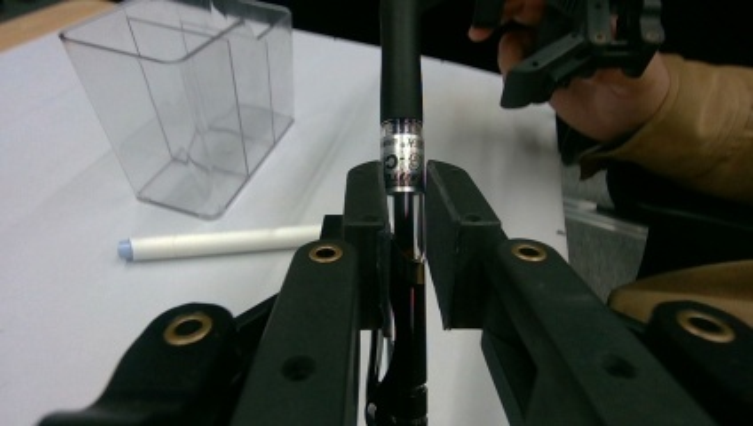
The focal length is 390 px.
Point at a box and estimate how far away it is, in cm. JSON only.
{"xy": [183, 63], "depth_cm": 16.9}
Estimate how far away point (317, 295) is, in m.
0.063
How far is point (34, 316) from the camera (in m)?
0.186
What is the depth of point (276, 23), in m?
0.241
